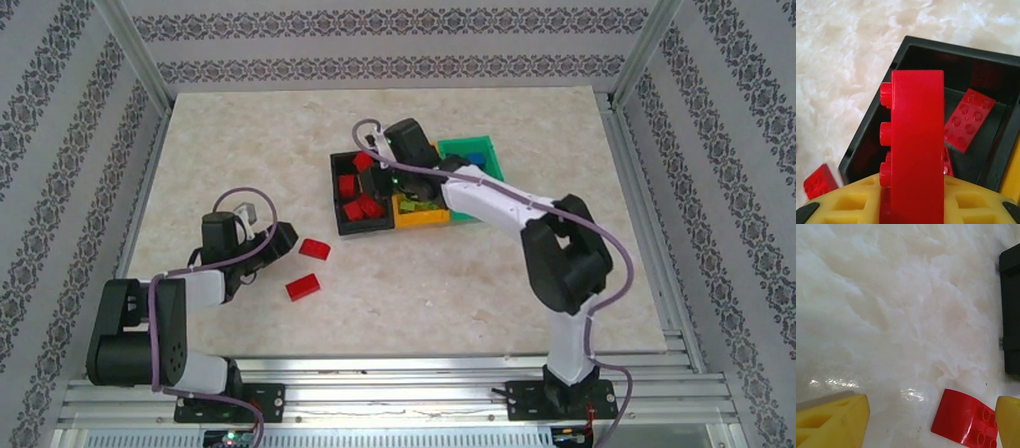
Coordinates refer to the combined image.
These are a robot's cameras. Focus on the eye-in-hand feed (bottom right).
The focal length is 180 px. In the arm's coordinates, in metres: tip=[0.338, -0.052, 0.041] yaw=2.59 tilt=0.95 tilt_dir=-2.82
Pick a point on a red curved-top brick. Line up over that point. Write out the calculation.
Red curved-top brick: pixel (966, 420)
Going straight down, the gripper lands at: (901, 399)
Offset right in the image ≈ 0.039 m
Offset up in the image ≈ -0.014 m
Image right, in the arm's axes = (cos(yaw), sin(yaw)) = (cos(2.59), sin(2.59)) = (-0.852, 0.524)
Image up, in the arm's axes = (-sin(yaw), cos(yaw)) = (-0.524, -0.852)
Move = offset right × image right + offset up × image up = 0.039 × (-0.852, 0.524) + (-0.014) × (-0.524, -0.852) = (-0.026, 0.032) m
New position = tip + move = (0.338, -0.052) + (-0.026, 0.032) = (0.312, -0.020) m
Distance to move = √((-0.026)² + 0.032²) = 0.041 m
Lined up before moving (within 0.02 m)? 0.041 ≥ 0.02, so no
